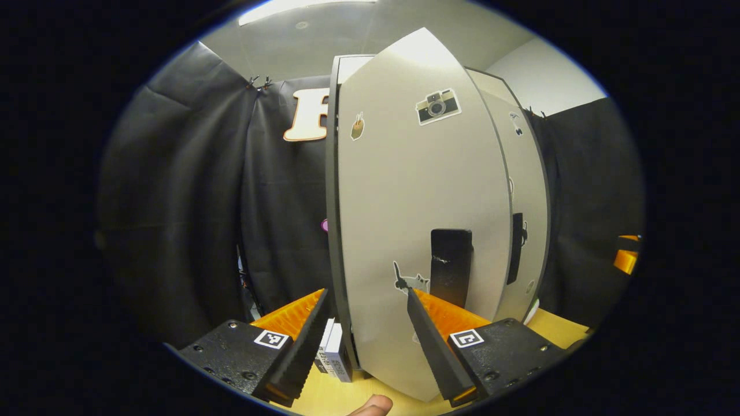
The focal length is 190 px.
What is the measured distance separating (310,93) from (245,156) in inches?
15.99

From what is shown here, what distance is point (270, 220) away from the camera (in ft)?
2.016

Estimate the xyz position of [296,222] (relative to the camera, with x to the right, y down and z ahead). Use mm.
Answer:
(-264, 48, 633)

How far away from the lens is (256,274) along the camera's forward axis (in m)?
0.561

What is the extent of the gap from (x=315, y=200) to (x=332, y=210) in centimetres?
38.2

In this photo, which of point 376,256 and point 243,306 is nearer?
point 376,256

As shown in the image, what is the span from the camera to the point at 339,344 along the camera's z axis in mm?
335

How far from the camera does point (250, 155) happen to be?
1.921ft

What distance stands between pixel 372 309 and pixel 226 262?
516mm

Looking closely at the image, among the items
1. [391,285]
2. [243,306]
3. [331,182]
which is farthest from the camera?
[243,306]

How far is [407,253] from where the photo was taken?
18.7 cm

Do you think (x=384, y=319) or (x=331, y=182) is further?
(x=331, y=182)

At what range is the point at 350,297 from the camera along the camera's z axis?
27.3 cm

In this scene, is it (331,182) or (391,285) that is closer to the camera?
(391,285)

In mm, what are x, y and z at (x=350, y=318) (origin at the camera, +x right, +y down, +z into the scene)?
(-34, 220, 278)

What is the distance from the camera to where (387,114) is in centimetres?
20.1

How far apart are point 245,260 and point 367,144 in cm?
63.8

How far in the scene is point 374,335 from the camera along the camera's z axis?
0.757 feet

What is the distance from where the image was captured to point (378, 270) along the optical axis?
221 mm

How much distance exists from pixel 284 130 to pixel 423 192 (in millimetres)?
689

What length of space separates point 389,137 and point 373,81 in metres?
0.131

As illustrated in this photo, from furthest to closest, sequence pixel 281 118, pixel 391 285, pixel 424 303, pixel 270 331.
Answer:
pixel 281 118 → pixel 391 285 → pixel 424 303 → pixel 270 331

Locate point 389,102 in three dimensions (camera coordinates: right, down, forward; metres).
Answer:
(0.026, -0.157, 0.198)
